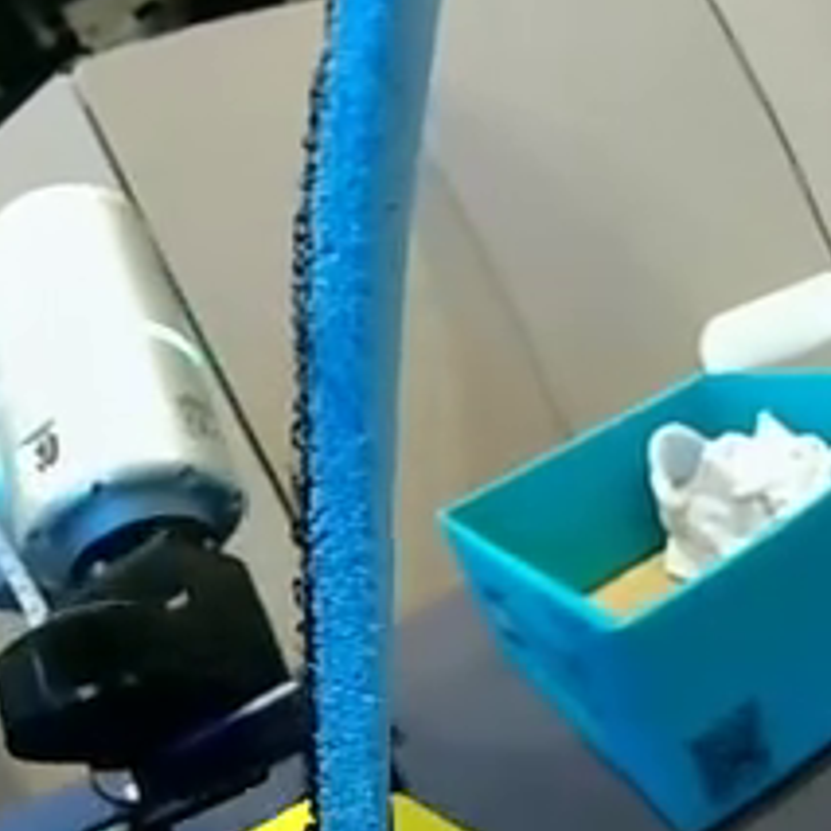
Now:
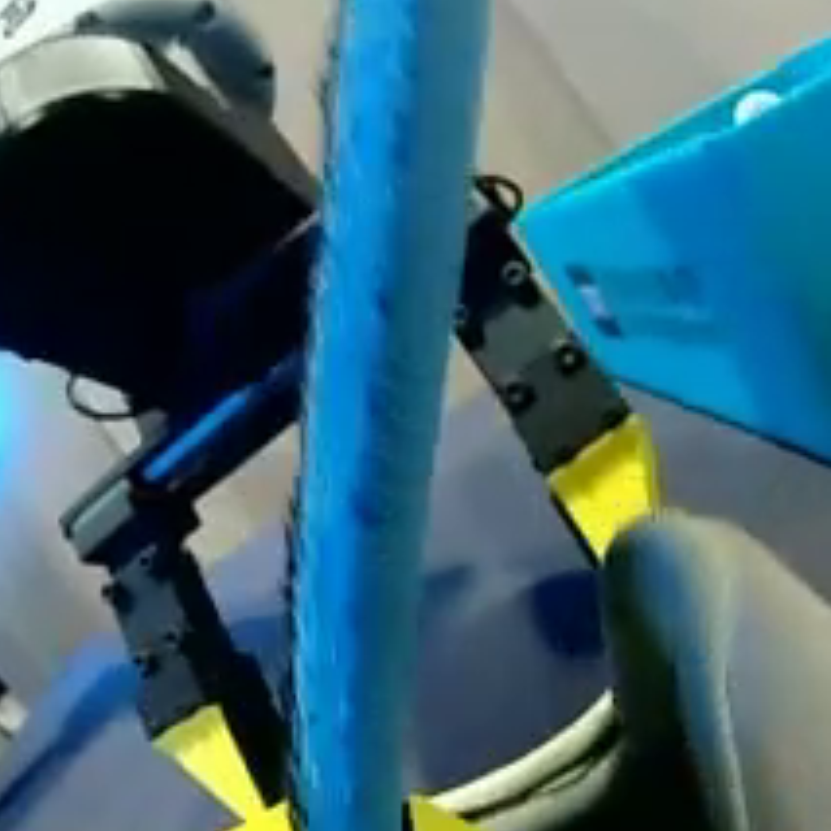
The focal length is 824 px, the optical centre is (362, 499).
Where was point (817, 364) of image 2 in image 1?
[667, 769]
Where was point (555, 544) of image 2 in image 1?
out of view
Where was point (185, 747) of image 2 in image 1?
out of view
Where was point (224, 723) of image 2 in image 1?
out of view
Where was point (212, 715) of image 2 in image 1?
out of view
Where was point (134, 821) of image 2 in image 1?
out of view
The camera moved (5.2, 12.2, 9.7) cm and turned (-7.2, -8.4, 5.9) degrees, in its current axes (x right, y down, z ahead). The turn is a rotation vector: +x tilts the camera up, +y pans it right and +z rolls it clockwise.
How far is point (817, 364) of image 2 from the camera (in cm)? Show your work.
Match in image 1: (667, 769)
Lens distortion: too large to triangulate
Depth by eye ≈ 27.4 cm
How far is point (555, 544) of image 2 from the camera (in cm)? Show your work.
Match in image 1: out of view, so can't triangulate
Depth by eye ≈ 40.9 cm
